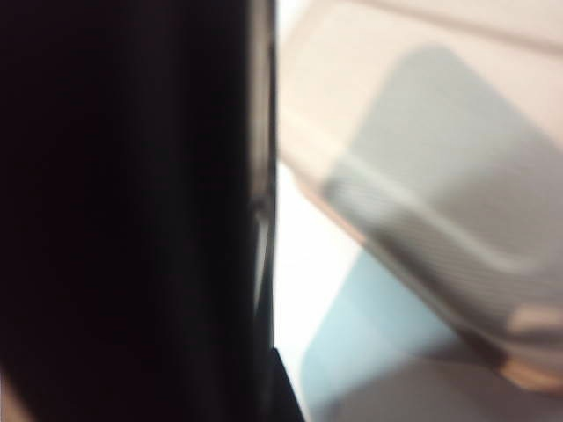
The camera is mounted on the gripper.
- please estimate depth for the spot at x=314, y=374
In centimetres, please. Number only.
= 19.0
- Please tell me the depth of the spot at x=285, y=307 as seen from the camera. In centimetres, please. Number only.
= 21.4
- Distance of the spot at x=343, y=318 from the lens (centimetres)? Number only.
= 18.7
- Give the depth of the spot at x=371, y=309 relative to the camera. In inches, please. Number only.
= 7.0
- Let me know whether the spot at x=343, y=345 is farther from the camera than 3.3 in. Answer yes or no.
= yes
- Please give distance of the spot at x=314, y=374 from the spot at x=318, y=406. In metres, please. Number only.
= 0.013
